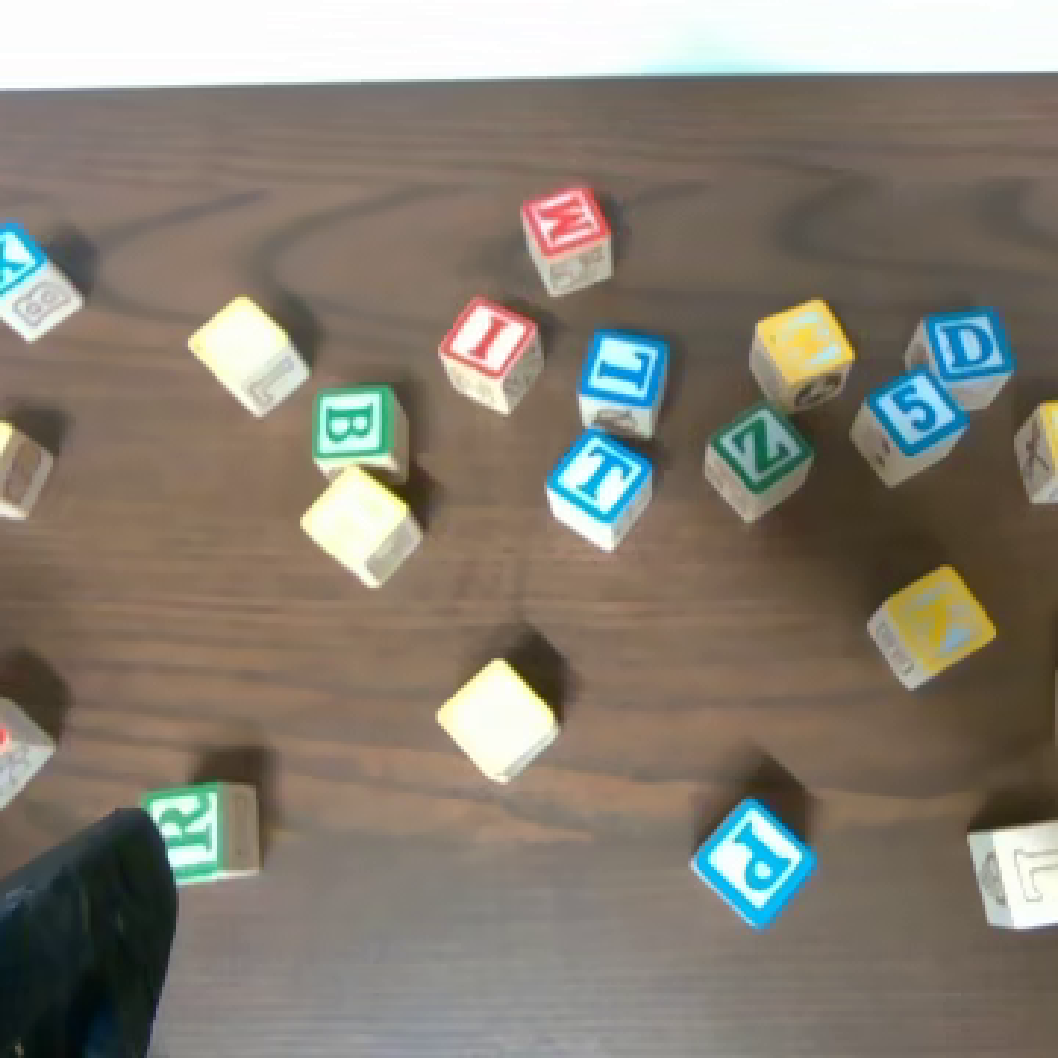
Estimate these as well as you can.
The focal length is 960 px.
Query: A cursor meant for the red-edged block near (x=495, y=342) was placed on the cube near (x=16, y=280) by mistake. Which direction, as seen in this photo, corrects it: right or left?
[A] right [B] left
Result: A
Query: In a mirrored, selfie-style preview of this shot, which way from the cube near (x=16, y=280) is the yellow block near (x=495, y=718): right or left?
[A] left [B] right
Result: A
